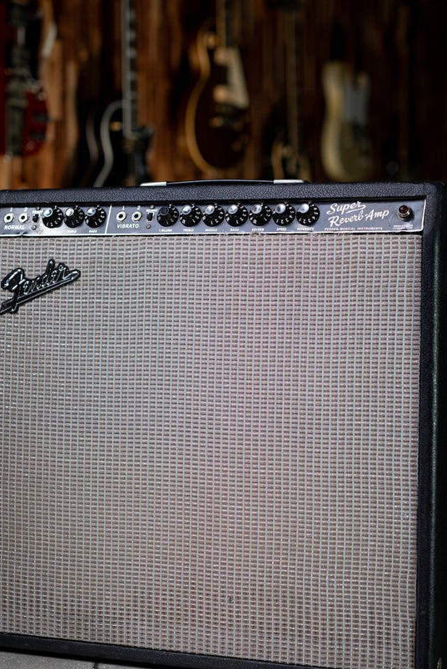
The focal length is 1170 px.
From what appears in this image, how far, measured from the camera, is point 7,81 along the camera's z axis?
9.47 feet

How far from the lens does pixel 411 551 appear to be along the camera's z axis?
1.34 m

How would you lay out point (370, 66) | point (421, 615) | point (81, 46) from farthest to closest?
point (370, 66) > point (81, 46) > point (421, 615)

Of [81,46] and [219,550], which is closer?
[219,550]

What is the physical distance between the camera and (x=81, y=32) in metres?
3.20

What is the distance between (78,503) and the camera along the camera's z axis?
4.85 ft

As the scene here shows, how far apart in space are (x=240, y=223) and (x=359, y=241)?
0.15 meters

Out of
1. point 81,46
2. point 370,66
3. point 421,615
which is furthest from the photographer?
point 370,66

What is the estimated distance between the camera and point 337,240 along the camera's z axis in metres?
1.36

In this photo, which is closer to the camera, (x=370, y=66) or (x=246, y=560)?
(x=246, y=560)

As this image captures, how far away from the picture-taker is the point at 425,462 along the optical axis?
1329mm

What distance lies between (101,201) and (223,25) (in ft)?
7.67

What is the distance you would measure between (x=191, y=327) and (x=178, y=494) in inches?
8.0

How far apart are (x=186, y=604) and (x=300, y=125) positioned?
2906 millimetres

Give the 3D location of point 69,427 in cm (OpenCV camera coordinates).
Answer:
(-19, 12, 148)

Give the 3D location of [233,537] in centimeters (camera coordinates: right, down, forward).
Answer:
(1, 24, 141)

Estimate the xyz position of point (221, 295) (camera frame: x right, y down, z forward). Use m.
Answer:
(0.00, -0.05, 1.41)

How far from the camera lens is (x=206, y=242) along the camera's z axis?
1.42 meters

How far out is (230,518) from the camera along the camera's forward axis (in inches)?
55.5

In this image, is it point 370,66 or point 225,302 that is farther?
point 370,66

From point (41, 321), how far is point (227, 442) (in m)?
0.29

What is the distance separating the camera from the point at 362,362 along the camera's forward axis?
4.44 feet

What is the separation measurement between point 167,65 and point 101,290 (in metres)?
2.19
